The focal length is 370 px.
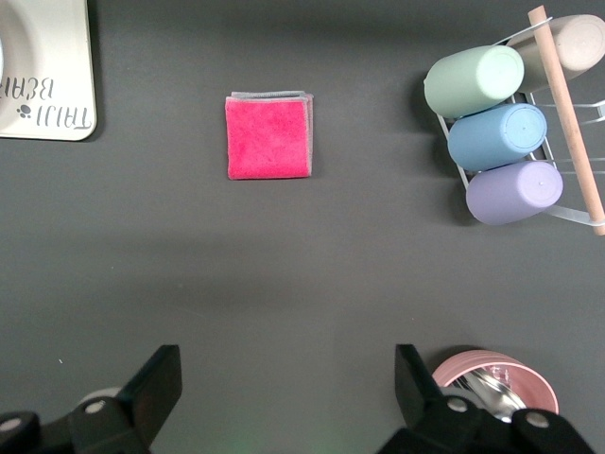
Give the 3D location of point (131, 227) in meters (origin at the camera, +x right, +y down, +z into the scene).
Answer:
(-0.272, -0.001, 0.571)

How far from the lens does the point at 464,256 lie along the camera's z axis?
579 millimetres

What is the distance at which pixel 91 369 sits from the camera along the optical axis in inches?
24.57

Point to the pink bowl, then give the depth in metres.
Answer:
(492, 374), 0.588 metres

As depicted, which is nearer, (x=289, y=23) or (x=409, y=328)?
(x=289, y=23)

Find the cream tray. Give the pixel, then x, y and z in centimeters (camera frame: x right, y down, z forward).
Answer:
[45, 72], at (-37.2, -22.3, 51.9)

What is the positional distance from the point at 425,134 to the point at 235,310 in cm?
40.5

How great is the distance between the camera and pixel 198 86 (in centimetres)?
52.4

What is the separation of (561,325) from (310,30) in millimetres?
615

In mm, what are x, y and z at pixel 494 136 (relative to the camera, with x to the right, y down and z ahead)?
(212, -103, 408)

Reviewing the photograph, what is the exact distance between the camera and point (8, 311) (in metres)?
0.602

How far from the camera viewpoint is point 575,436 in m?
0.090

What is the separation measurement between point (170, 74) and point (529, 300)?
2.165 feet

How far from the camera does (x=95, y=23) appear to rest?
1.663 ft

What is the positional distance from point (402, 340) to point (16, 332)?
0.648 m

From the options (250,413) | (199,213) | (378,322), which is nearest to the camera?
(199,213)

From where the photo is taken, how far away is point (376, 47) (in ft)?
1.678

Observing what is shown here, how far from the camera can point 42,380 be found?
628mm

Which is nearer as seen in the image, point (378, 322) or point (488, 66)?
point (488, 66)
